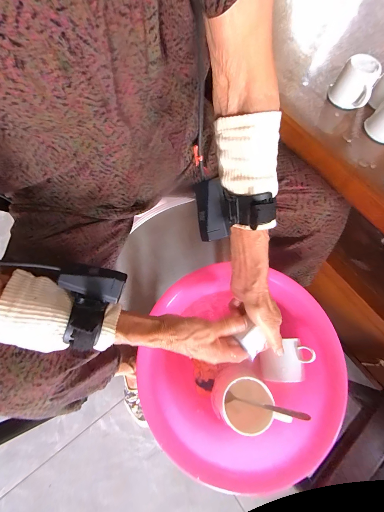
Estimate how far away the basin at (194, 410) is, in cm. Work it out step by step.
Endpoints: (227, 262), (228, 493)
True size ~ 38.6 cm
Size in the image = sqrt((228 - 227)**2 + (493 - 262)**2) = 231 px
Focal length ~ 240 px
Distance = focal length * true size / size in the image = 240 * 38.6 / 231 = 40.1 cm
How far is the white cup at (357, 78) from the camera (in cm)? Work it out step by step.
Endpoints: (374, 57), (339, 108)
True size ~ 9.5 cm
Size in the image = sqrt((374 - 339)**2 + (108 - 57)**2) = 62 px
Distance = focal length * true size / size in the image = 240 * 9.5 / 62 = 36.8 cm
